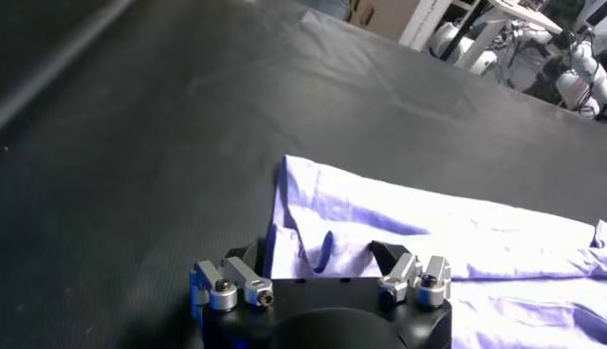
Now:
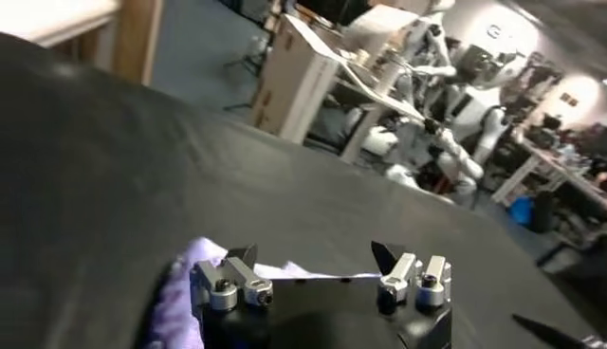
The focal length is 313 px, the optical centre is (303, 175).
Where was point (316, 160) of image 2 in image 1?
[484, 85]
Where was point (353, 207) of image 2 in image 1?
[535, 136]
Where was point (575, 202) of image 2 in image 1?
out of view
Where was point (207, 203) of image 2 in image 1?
[419, 132]
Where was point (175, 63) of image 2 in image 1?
out of view
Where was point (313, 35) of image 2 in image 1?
out of view
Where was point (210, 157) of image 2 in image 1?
[399, 85]
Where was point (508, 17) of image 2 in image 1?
out of view
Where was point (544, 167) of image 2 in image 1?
out of view
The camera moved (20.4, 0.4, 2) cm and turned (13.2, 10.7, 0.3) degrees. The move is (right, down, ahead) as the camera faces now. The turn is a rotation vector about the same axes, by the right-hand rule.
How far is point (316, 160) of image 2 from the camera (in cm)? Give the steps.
In image 1: (484, 85)
Lens distortion: small
Without the rotation = (484, 85) rotated by (-13.2, -10.7, -0.3) degrees = (408, 163)
Disparity in x = 408 - 316 = 92 px
Pixels from centre = 408 - 303 = 105 px
Depth = (focal length × move right - pixels from centre × move ahead) / disparity = (313 × 20.4 - 105 × 2) / 92 = (6385.2 - 210) / 92 = 6175.2 / 92 = 67.1 cm
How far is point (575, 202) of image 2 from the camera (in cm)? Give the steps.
In image 1: out of view, so can't triangulate
Estimated depth ≈ 381.6 cm
